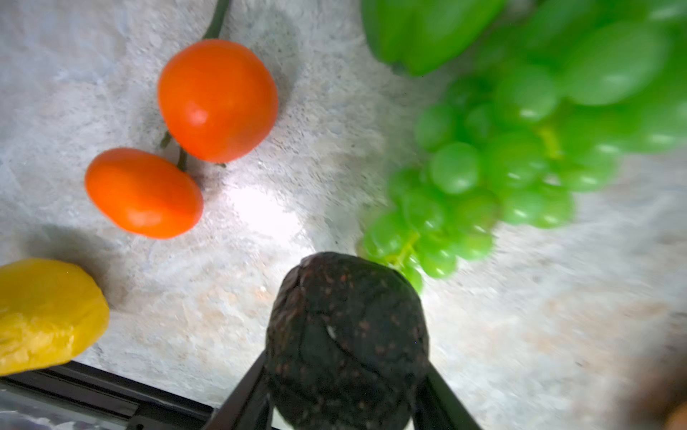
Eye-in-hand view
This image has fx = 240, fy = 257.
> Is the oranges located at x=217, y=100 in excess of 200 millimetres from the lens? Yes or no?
No.
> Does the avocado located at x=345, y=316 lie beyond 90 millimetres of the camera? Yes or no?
No.
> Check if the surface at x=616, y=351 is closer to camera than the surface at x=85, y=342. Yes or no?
No.
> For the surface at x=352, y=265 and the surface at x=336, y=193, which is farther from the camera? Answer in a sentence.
Between the surface at x=352, y=265 and the surface at x=336, y=193, the more distant from the lens is the surface at x=336, y=193.
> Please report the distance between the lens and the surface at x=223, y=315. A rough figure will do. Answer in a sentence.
Looking through the camera, the surface at x=223, y=315 is about 172 millimetres away.
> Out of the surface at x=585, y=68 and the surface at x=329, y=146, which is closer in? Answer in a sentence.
In this photo, of the surface at x=585, y=68 and the surface at x=329, y=146, the one closer to the camera is the surface at x=585, y=68.
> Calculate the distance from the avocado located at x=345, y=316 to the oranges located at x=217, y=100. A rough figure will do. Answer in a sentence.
The direct distance between the avocado located at x=345, y=316 and the oranges located at x=217, y=100 works out to 77 millimetres.
